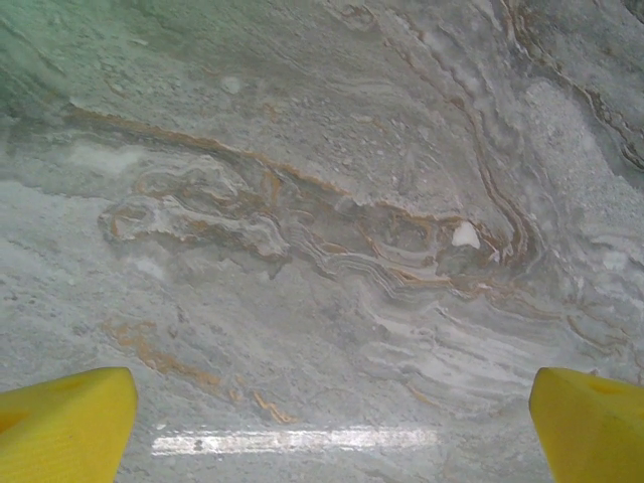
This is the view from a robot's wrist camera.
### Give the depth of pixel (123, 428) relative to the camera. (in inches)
4in.

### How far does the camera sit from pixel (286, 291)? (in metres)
0.24m.

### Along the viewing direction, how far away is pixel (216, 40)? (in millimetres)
229mm.

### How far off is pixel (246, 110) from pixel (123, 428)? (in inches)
7in.

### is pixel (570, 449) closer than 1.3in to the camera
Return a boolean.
False

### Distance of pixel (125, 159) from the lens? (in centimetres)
22cm.

